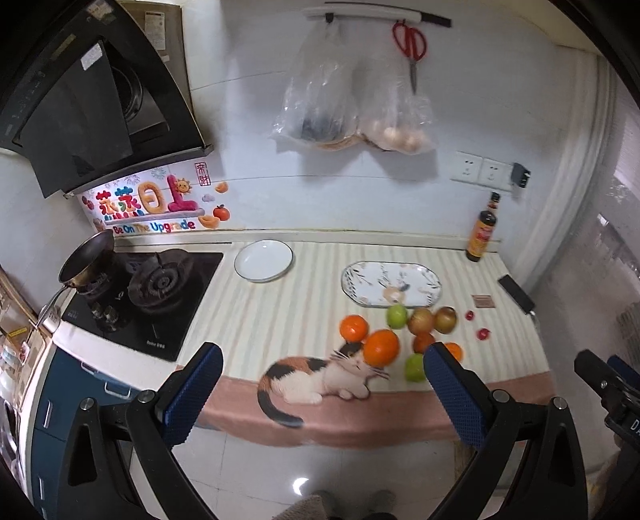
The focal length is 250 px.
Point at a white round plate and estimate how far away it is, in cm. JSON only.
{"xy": [263, 261], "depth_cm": 73.3}
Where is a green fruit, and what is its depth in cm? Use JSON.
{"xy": [396, 313], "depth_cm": 53.7}
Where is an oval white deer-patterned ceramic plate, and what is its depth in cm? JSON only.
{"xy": [374, 284], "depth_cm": 65.4}
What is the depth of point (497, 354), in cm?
48.1
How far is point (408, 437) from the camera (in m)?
0.417
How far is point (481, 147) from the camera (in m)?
0.508
